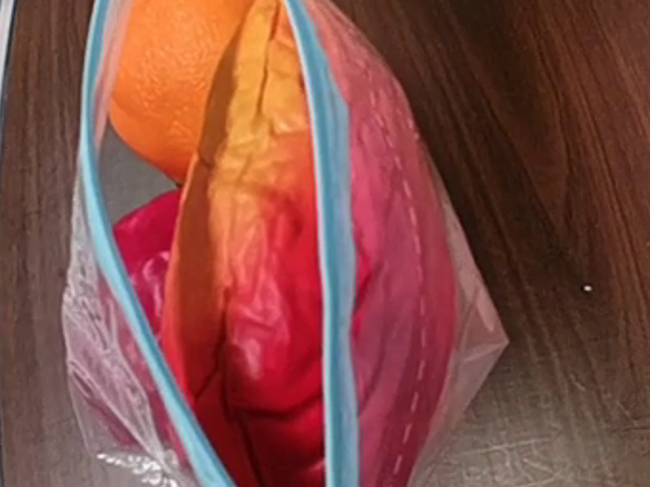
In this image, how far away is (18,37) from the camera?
0.355 meters

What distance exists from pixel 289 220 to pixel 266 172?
0.033 ft

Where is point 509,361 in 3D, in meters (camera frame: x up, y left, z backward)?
(-0.047, -0.074, -0.249)

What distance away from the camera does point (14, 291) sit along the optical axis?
294mm

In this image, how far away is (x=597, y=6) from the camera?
0.302 metres

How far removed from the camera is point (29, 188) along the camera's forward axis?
0.313 m

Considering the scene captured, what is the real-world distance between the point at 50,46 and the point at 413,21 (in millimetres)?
208

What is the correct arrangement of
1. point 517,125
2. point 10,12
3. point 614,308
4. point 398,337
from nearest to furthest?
point 398,337 → point 614,308 → point 517,125 → point 10,12

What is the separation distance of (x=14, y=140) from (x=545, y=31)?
28.5 centimetres

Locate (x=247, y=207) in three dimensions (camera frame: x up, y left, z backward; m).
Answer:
(0.006, 0.013, -0.112)

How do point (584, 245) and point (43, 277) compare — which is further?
point (43, 277)

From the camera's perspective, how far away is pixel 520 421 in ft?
0.787

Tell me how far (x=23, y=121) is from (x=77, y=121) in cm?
3.7

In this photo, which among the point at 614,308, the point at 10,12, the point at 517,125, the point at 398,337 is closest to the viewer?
the point at 398,337

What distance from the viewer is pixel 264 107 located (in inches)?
4.65

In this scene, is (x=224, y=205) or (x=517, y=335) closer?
(x=224, y=205)

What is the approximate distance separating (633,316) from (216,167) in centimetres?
20.2

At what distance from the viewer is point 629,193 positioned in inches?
10.43

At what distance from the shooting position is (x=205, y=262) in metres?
0.110

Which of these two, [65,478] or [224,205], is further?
[65,478]

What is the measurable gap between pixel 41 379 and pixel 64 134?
0.422 ft

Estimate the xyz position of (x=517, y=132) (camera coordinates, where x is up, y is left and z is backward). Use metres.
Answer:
(0.051, -0.087, -0.283)

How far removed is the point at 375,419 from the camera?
9.5 cm
